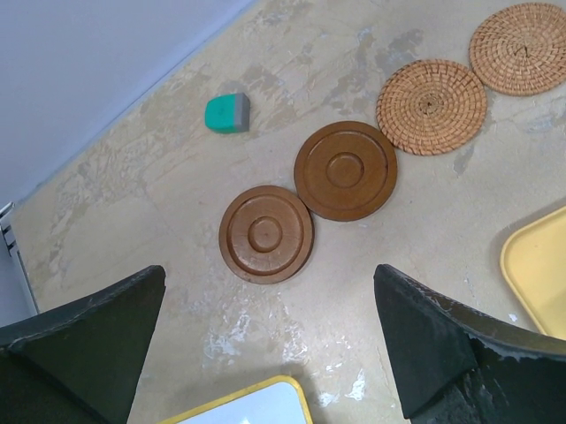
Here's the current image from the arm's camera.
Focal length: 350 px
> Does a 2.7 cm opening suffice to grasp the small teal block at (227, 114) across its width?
No
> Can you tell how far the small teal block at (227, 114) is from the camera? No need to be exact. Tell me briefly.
Roughly 41 cm from the viewpoint.
